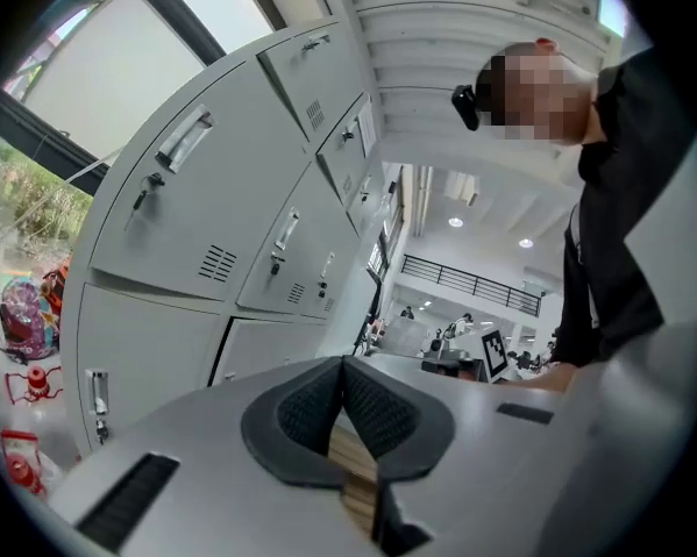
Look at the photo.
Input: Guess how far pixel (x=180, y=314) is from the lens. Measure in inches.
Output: 9.6 inches.
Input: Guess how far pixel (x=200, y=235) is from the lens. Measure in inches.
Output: 9.5 inches.
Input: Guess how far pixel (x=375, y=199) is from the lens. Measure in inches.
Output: 37.2 inches.
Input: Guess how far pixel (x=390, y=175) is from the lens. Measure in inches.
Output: 99.1 inches.
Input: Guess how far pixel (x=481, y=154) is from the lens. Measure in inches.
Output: 46.8 inches.
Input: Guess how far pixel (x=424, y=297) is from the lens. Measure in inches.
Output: 249.2 inches.
